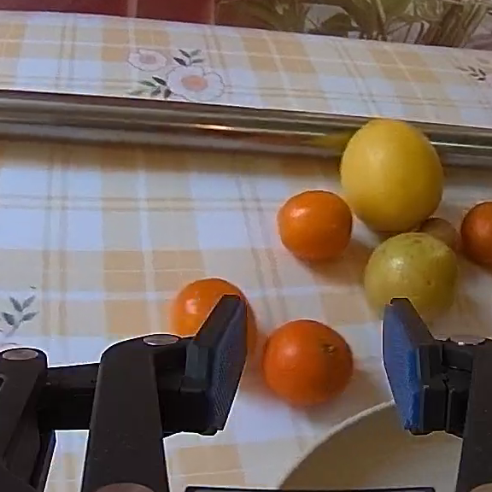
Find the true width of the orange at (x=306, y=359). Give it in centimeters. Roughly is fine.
4 cm, roughly.
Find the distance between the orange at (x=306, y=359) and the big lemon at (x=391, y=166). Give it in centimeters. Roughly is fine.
About 12 cm, straight-line.
